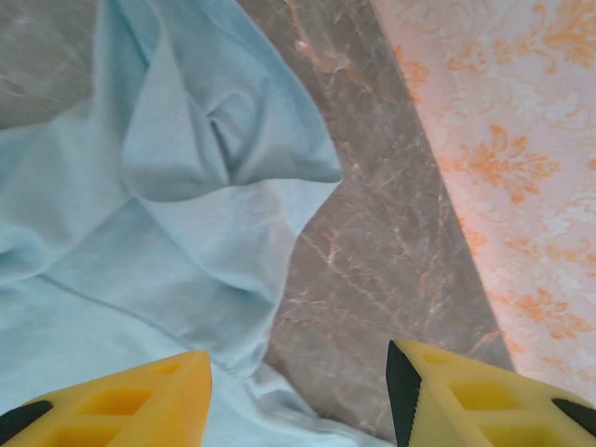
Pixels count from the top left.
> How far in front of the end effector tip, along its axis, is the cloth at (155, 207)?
7.0 centimeters
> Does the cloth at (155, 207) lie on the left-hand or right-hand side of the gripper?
Left
